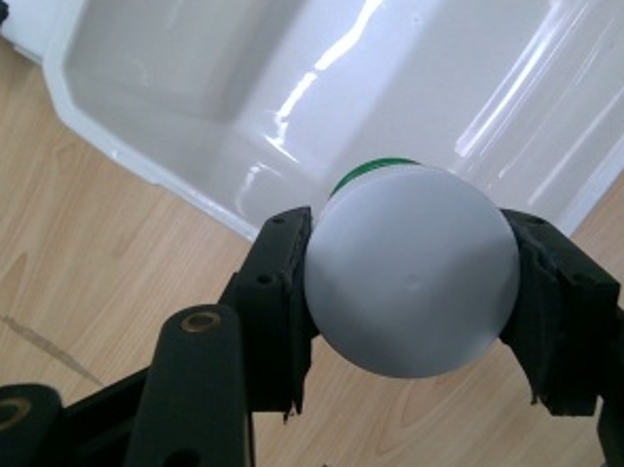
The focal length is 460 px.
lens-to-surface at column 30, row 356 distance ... 342 mm.
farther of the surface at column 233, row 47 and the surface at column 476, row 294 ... The surface at column 233, row 47.
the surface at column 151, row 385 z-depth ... 61 mm.
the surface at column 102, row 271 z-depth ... 318 mm.
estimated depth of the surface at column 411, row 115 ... 262 mm.
